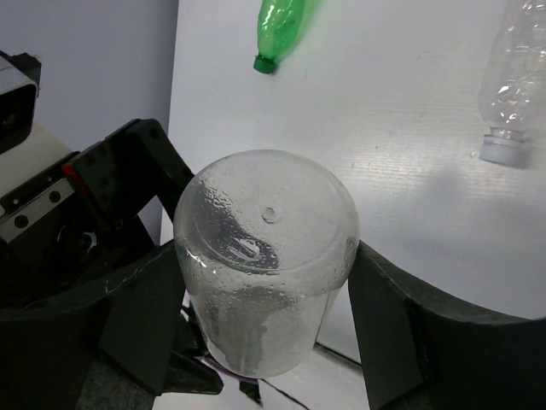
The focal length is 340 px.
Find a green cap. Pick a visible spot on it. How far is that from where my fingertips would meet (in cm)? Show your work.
Where the fingertips would meet: at (267, 245), depth ≈ 14.9 cm
Green cap: at (264, 64), depth ≈ 51.1 cm
Ahead = object depth − fingertip depth = 51.1 − 14.9 = 36.2 cm
Right of the fingertips ≈ -1.8 cm
Down from the fingertips ≈ -23.0 cm
Distance = √(ahead² + right² + down²) = √(36.2² + (-1.8)² + (-23.0)²) = 42.9 cm
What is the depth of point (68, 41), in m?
0.618
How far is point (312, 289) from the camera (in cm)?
11.0
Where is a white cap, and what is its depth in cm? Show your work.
Pixel: (497, 149)
Edge pixels: (498, 163), (503, 138)
Size in the image = √((503 − 498)² + (163 − 138)²) = 25 px
Real size ≈ 2.1 cm
Depth = focal length × real size / size in the image = 340 × 2.1 / 25 = 28.6 cm
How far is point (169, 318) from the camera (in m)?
0.121
